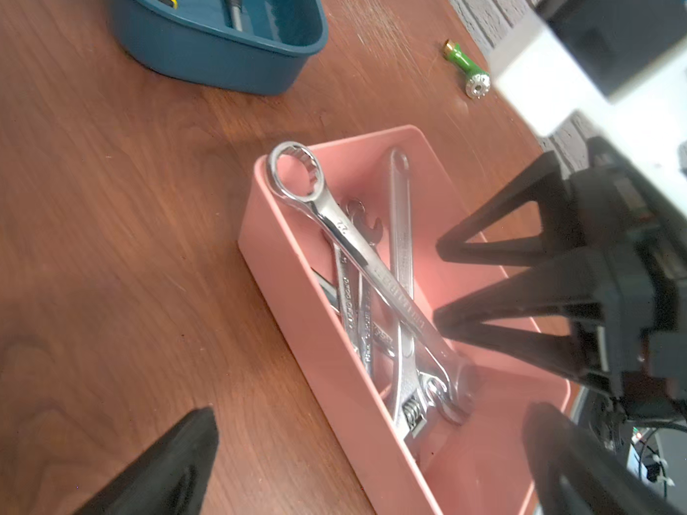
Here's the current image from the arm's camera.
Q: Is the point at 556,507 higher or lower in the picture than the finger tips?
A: In the picture, the point at 556,507 appears lower than the finger tips.
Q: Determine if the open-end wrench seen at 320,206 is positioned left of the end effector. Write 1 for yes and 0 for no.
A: 1
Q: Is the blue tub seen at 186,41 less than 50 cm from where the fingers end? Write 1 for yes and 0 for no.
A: 1
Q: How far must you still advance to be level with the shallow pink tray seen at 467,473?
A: Something like 2.5 in.
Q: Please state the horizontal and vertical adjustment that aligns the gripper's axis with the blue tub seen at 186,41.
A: The alignment correction needed for the blue tub seen at 186,41 in gripper coordinates is 5.2 in left and 3.6 in up.
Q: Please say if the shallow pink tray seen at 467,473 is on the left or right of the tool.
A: Right for the shallow pink tray seen at 467,473.
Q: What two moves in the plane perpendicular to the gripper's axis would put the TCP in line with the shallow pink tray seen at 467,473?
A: It's 2.4 in right and 6.0 in down in the gripper's frame.
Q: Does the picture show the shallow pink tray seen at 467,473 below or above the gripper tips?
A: The shallow pink tray seen at 467,473 appears below the gripper tips in the picture.
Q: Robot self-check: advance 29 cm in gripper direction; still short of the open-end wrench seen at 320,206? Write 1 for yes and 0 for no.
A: 0
